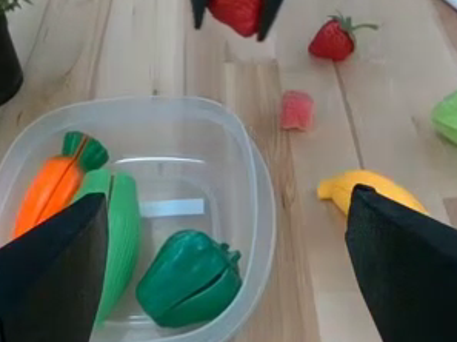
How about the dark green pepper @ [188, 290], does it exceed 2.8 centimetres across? Yes
